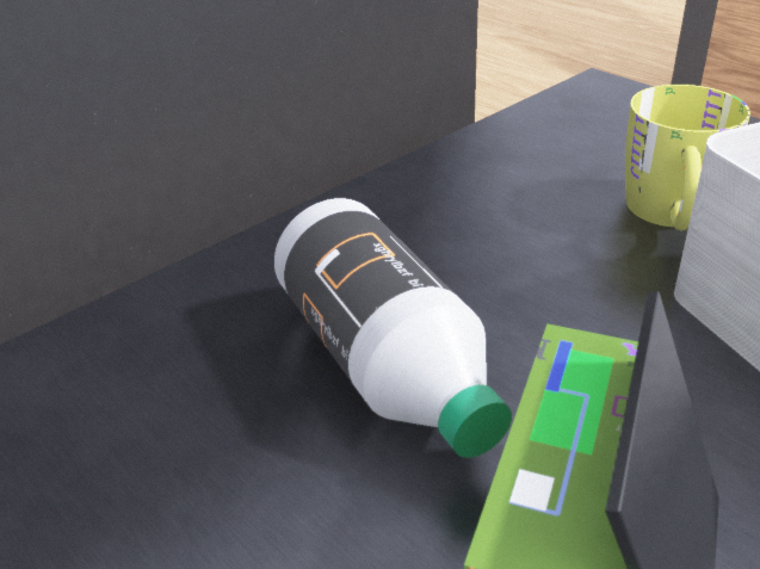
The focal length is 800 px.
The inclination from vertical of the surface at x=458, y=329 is 50°.
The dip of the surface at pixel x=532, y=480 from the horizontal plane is 0°.
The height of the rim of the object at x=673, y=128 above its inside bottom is 3 inches.
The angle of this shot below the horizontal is 36°.
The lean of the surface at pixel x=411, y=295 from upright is 89°.
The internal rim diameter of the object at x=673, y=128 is 3 inches.
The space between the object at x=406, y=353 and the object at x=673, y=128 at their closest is 6 inches.
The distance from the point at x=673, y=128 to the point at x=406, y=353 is 10 inches.
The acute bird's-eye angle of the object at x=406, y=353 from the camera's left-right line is 63°.
